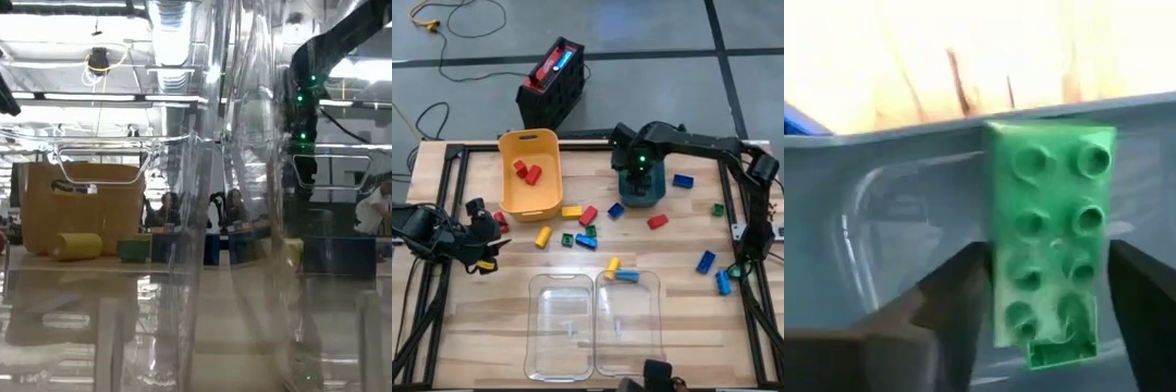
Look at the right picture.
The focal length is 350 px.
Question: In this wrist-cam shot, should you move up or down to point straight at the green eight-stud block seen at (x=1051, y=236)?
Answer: up

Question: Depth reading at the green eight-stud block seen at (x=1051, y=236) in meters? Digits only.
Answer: 0.096

